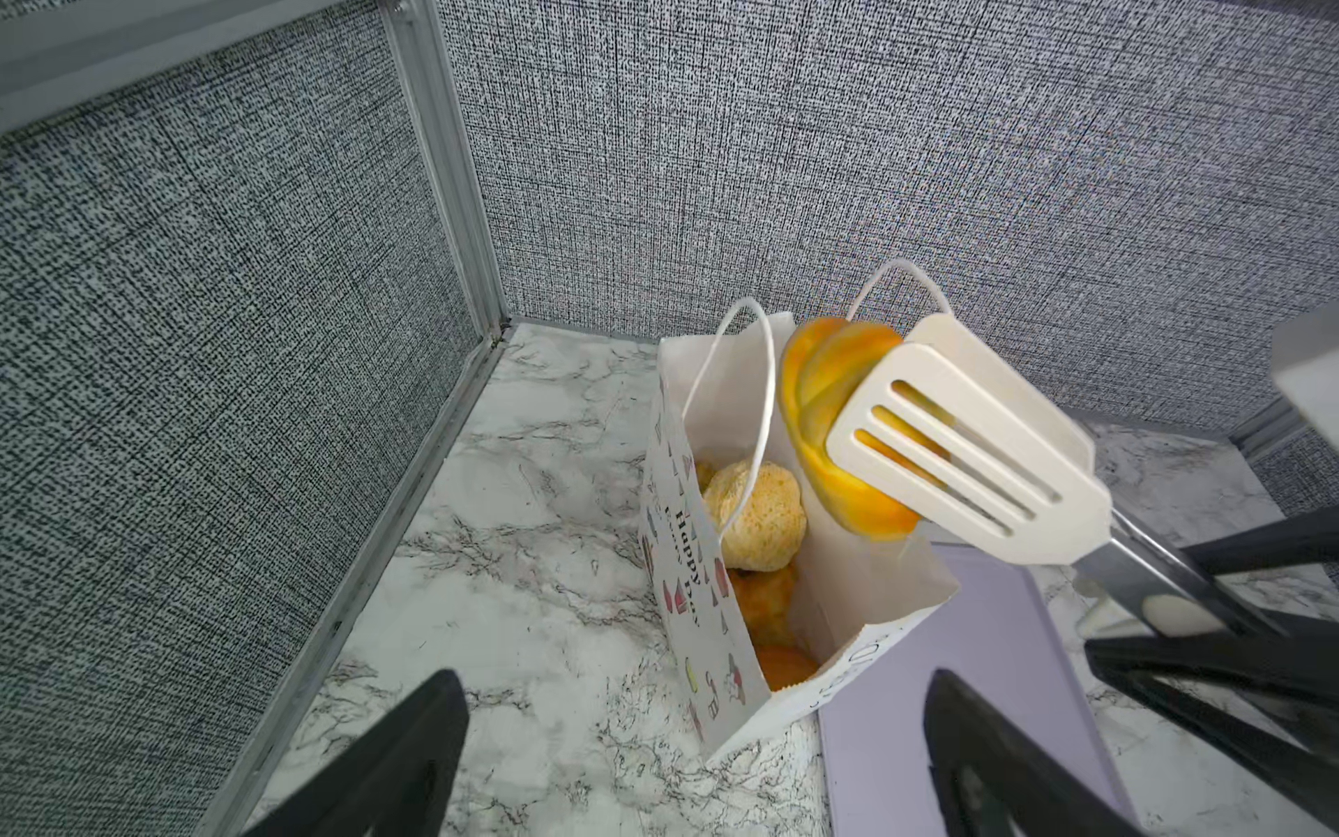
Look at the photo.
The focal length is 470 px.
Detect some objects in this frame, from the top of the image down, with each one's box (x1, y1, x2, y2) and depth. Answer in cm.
1. white paper bag: [640, 299, 958, 757]; 31.8 cm
2. round bread roll: [704, 460, 807, 571]; 35.1 cm
3. purple cutting board: [819, 545, 1136, 837]; 48.8 cm

